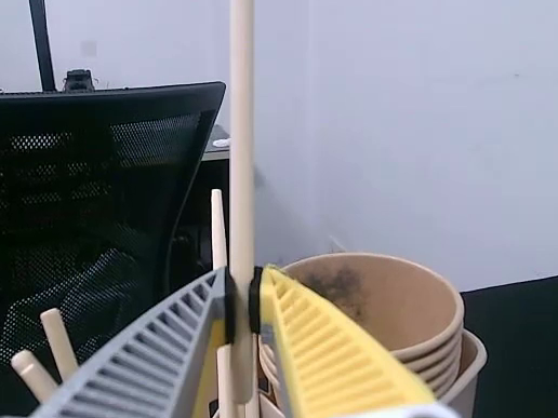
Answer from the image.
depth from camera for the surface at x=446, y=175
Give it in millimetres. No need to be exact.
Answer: About 968 mm
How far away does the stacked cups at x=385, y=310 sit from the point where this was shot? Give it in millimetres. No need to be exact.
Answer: About 208 mm
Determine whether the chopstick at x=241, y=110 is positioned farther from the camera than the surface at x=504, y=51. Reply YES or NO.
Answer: NO
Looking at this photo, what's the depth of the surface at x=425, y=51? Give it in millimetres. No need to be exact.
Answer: About 977 mm
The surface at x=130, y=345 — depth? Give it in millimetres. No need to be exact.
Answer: About 97 mm
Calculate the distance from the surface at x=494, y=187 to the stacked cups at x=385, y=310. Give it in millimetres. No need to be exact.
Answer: About 739 mm
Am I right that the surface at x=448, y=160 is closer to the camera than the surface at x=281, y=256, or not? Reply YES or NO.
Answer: YES
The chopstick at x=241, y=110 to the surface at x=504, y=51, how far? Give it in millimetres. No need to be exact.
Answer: About 821 mm
